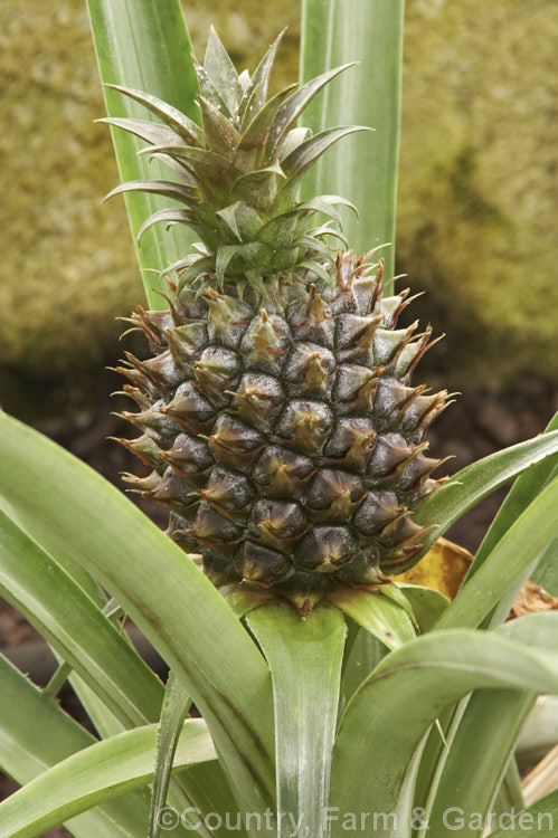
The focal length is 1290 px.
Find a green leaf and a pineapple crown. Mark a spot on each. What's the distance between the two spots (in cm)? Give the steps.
Green leaf: at (166, 114), depth: about 53.6 cm
Pineapple crown: at (240, 174), depth: about 53.8 cm
Offset in the image plane: about 4.0 cm
Depth offset = 53.8 - 53.6 = 0.2 cm
Total distance = sqrt(offset in the image plane^2 + depth offset^2) = sqrt(4.0^2 + 0.2^2) = 4.0 cm
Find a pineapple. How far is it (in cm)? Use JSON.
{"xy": [272, 358], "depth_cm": 53.2}
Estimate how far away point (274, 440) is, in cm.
53.6
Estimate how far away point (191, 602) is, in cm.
48.4
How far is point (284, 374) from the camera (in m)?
0.54
